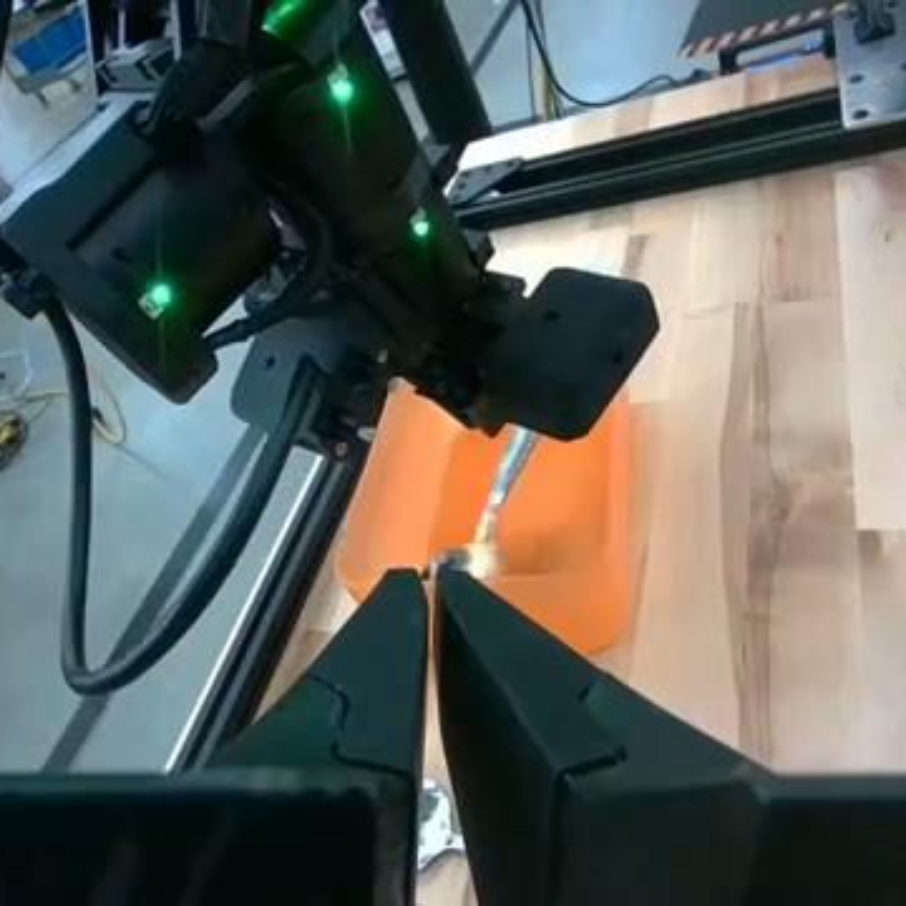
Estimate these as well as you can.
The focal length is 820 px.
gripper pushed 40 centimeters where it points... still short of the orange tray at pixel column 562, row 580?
No.
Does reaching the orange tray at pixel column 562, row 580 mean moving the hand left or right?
Right.
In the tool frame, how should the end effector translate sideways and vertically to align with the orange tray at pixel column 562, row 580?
7.2 centimeters right, 10.1 centimeters down.
